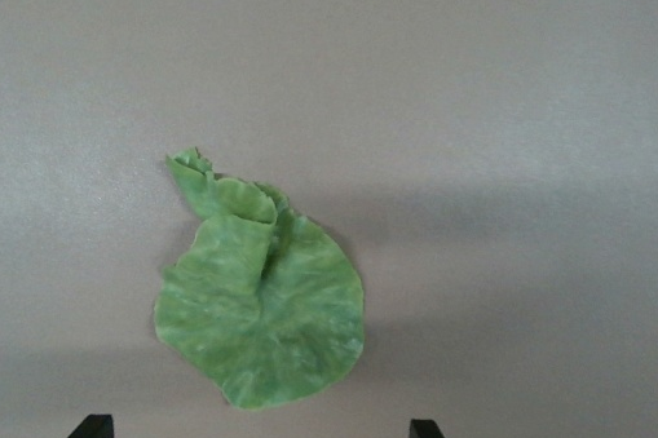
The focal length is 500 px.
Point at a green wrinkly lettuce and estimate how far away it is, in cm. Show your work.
Pixel: (261, 302)
Edges: (179, 351), (302, 216)
Span in pixels = √((302 - 179)² + (351 - 216)²) = 183 px
True span ≈ 9.9 cm
Depth = focal length × true span / span in pixels = 500 × 9.9 / 183 = 27.0 cm
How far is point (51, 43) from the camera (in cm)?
25.6
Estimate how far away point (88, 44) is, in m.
0.257
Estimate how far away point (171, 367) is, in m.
0.280
